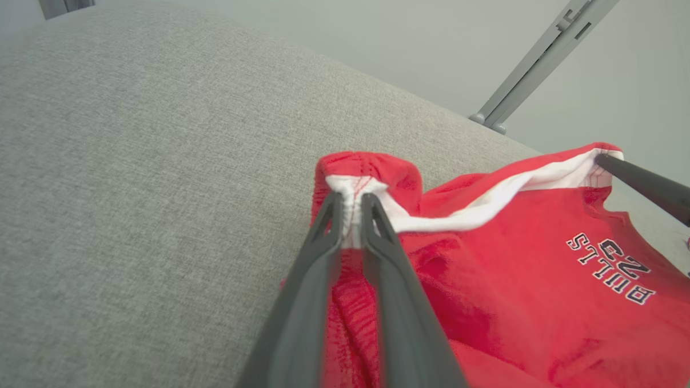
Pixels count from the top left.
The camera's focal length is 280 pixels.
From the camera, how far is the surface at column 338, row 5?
approx. 55.8 centimetres
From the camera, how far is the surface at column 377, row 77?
approx. 65.6 centimetres
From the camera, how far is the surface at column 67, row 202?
approx. 12.3 centimetres
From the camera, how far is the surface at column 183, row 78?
approx. 19.7 centimetres
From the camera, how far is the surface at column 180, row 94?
approx. 18.6 centimetres
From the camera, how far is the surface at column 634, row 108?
approx. 62.0 centimetres
